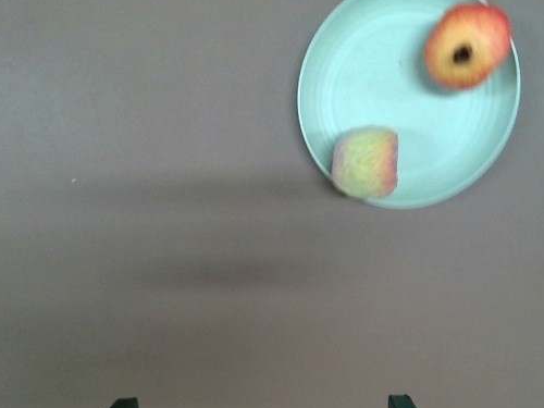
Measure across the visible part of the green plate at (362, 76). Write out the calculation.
Actual span ≈ 22.8 cm
Edge pixels: (298, 97), (519, 97)
Span in pixels = 519 - 298 = 221 px
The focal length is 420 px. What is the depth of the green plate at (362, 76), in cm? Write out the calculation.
Depth = focal length * actual span / span in pixels = 420 * 22.8 / 221 = 43.3 cm
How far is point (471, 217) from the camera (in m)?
0.481
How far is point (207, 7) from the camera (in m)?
0.444
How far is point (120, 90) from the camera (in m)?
0.475
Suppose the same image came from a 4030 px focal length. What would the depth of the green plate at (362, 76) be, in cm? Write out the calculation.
Depth = focal length * actual span / span in pixels = 4030 * 22.8 / 221 = 415.8 cm
